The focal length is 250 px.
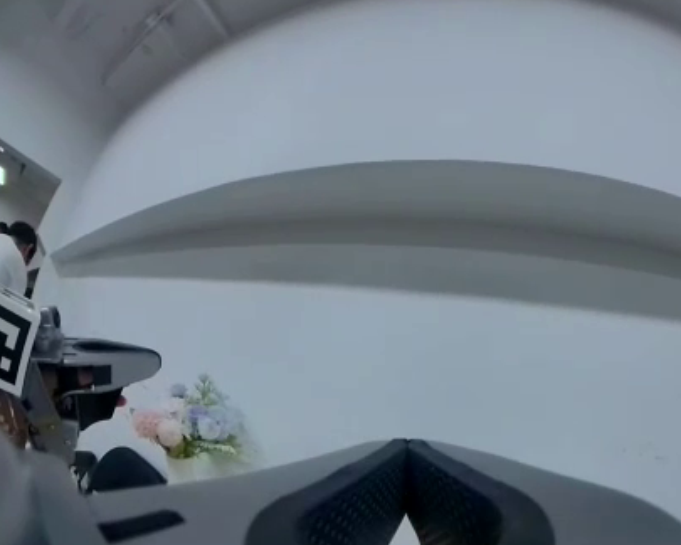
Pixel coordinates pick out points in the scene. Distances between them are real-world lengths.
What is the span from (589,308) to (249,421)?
2.394 ft

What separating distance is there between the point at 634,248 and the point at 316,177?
0.667 meters

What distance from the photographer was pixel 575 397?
0.884 ft

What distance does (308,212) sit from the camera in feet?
1.997

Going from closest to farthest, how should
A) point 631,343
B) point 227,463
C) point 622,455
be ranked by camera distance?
point 622,455 < point 631,343 < point 227,463

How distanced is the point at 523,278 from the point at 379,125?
0.390m

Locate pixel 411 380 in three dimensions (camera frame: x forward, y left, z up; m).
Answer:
(0.401, -0.117, -0.188)

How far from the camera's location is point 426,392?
1.254 feet

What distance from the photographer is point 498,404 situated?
32.4cm

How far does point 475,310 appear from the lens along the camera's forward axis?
0.406m

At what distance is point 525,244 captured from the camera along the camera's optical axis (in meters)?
0.415

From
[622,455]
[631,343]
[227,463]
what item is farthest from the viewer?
[227,463]

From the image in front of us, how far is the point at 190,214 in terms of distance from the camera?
72.2 cm

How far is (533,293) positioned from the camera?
0.374 m

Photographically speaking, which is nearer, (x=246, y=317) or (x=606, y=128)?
(x=606, y=128)

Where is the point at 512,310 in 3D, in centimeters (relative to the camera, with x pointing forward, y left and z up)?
(37.9, -30.1, -5.9)

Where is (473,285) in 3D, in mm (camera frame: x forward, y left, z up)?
(426, -242, -17)

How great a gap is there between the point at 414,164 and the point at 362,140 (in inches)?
4.42

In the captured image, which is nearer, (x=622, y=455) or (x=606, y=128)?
(x=622, y=455)

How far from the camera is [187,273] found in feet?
2.531

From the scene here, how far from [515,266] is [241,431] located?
65.5 cm

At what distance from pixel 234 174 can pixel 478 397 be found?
0.655 m

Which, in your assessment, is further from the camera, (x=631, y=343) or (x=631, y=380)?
(x=631, y=343)
